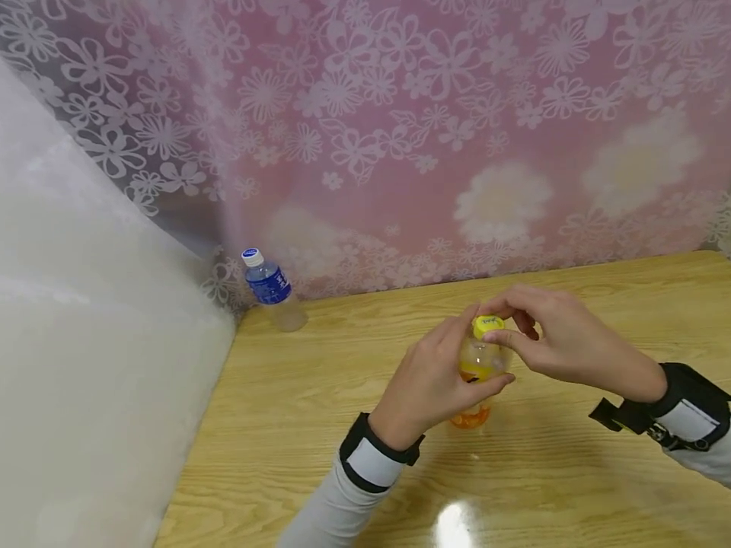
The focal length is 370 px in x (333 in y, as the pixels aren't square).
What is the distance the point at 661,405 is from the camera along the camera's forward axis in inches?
10.57

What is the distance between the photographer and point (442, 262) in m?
0.739

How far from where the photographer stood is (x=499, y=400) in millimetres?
562

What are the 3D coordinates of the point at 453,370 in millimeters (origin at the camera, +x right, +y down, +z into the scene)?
(91, 110, 369)

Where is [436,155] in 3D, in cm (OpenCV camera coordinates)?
(10.9, -20.1, 55.4)

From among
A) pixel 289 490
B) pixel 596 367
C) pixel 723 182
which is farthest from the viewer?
pixel 723 182

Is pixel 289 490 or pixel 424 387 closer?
pixel 424 387

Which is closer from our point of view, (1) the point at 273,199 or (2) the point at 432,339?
(2) the point at 432,339

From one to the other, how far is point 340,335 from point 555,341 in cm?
48.3

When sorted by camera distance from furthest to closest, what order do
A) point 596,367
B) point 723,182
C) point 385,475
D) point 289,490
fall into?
point 723,182 > point 289,490 > point 385,475 > point 596,367

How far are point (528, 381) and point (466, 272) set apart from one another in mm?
279

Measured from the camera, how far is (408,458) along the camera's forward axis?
36.4 cm

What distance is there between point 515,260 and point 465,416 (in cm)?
39.5

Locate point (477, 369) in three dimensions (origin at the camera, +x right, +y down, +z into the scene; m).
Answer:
(0.122, 0.115, 0.389)

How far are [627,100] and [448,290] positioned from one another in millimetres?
454

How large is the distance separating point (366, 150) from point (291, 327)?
426 millimetres

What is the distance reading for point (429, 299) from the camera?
0.746 metres

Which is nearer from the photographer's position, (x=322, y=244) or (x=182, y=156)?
(x=182, y=156)

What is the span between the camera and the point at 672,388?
0.885 ft

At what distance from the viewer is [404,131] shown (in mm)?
522

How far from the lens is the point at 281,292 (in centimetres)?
69.6

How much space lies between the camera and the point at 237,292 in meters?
0.798

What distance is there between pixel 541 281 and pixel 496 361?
0.416 m
